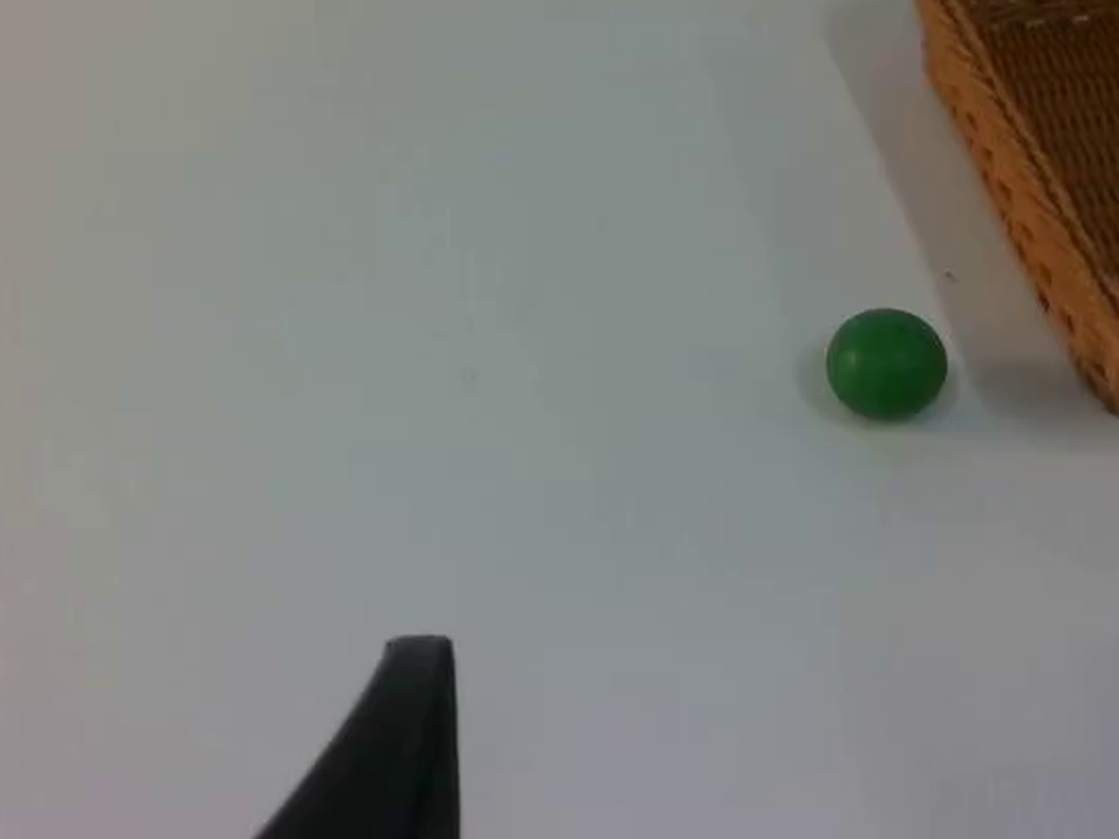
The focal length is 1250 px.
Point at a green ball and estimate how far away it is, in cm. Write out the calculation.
Location: (884, 363)
Endpoints: (886, 310), (886, 420)
Span in the image = 420 - 310 = 110 px
Physical span ~ 4.2 cm
Depth = focal length * physical span / span in the image = 1250 * 4.2 / 110 = 47.7 cm
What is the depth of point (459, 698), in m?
0.43
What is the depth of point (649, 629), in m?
0.44
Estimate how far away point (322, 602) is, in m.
0.45
